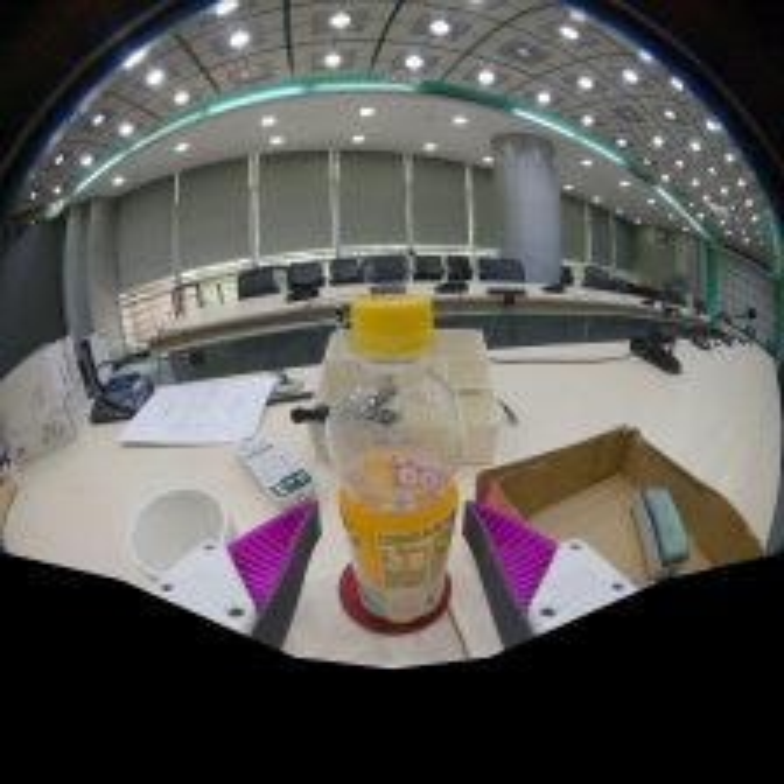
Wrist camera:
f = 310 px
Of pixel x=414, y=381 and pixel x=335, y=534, pixel x=335, y=534 is lower.
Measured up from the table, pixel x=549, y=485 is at 30 mm.
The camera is 229 mm above the table.
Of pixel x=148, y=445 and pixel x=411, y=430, pixel x=148, y=445 is lower.
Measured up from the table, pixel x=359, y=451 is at 162 mm.
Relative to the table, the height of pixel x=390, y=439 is 167 mm.
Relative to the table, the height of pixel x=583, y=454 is 53 mm.
